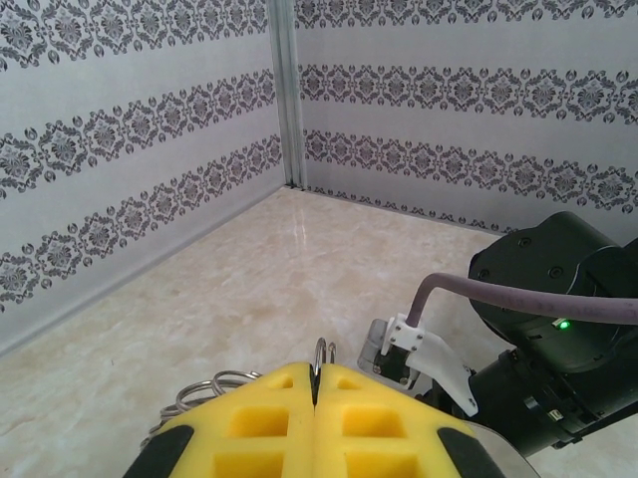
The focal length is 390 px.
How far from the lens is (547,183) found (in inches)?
25.08

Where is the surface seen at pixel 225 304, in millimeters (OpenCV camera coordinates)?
(-118, 84, 534)

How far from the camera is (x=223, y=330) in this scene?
1.611ft

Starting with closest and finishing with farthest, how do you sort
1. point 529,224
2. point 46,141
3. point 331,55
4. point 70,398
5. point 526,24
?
point 70,398, point 46,141, point 526,24, point 529,224, point 331,55

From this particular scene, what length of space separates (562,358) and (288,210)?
1.996 ft

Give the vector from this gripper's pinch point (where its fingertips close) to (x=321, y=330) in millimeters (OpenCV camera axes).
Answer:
(10, 73, 386)

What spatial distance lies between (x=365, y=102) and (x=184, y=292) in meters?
0.485

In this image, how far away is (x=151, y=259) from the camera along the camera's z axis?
0.659 m

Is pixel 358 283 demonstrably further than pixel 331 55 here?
No

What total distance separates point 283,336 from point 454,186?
1.480 ft

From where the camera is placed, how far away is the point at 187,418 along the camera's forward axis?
0.067 metres

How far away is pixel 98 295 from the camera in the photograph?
0.587 meters

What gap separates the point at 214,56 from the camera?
2.204 feet

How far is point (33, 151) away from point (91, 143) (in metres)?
0.073

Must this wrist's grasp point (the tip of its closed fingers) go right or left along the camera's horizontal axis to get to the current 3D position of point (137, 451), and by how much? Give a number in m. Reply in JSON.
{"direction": "left", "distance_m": 0.163}

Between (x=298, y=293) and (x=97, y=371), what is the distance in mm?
259

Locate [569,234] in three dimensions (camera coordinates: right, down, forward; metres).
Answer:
(0.123, -0.004, 0.186)

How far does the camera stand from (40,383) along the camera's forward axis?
434mm

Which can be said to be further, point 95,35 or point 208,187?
point 208,187

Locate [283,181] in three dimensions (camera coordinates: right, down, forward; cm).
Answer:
(-6.7, -14.1, 91.7)

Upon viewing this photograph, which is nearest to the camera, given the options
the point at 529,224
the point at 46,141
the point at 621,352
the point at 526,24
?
the point at 621,352

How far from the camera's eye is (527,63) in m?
0.578

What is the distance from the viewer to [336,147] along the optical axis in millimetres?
840

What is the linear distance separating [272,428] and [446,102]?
699 millimetres

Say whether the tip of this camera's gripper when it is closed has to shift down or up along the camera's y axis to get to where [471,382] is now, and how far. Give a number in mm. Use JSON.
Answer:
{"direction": "down", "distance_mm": 57}

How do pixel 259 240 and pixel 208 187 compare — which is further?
pixel 208 187

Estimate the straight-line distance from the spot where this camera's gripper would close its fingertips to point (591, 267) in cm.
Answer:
15.1
